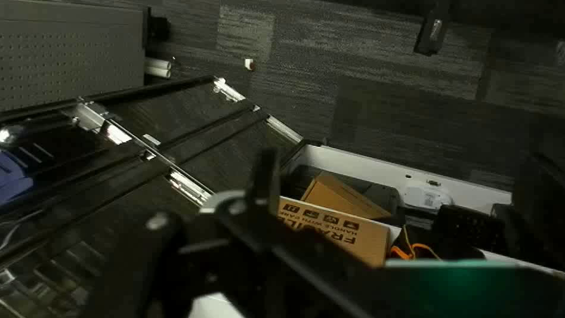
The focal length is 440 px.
Which is nearer to the camera, would you say: the surface at column 456, row 154 or the surface at column 309, row 292?
the surface at column 309, row 292
Is the surface at column 528, row 49 at less than 9 feet from the camera?
yes
Find the distance between the surface at column 456, row 130 and the camera. Measure in feet.
4.7 feet
Estimate the distance from the camera to the surface at column 356, row 161. Measure in feet.
4.6 feet
From this vantage point, how far off is the surface at column 229, row 114 (feet)?
4.2 feet
Let me check the distance from the surface at column 528, row 49 to the surface at column 456, row 154. Measure in feet.
1.3 feet
Find the depth of the surface at column 448, row 198. Measure in feet.
4.3 feet
